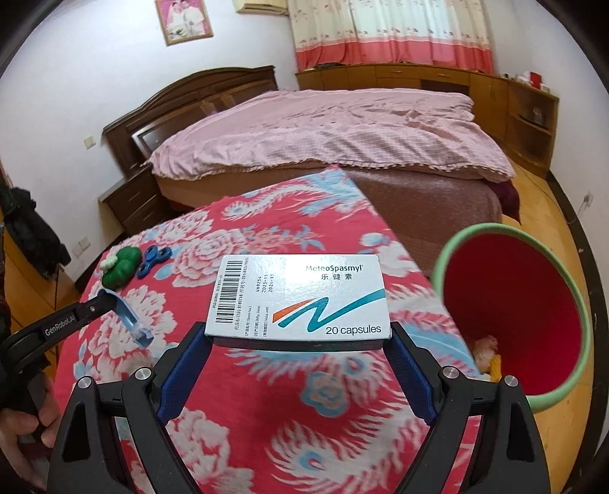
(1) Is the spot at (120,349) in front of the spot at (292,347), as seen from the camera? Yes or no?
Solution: no
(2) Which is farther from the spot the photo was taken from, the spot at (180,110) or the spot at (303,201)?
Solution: Comparing how far the spot at (180,110) and the spot at (303,201) are from the camera, the farther is the spot at (180,110).
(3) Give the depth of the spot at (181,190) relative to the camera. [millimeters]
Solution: The spot at (181,190) is at a depth of 1251 mm.
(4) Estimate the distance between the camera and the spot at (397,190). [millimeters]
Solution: The camera is separated from the spot at (397,190) by 564 mm.
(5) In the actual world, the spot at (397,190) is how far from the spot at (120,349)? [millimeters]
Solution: The spot at (397,190) and the spot at (120,349) sit about 666 mm from each other.
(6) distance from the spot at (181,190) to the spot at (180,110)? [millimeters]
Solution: The vector from the spot at (181,190) to the spot at (180,110) has a length of 995 mm.
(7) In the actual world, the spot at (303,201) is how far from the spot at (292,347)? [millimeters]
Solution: The distance from the spot at (303,201) to the spot at (292,347) is 271 mm.
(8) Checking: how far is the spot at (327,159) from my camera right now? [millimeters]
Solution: The scene depth at the spot at (327,159) is 665 mm.
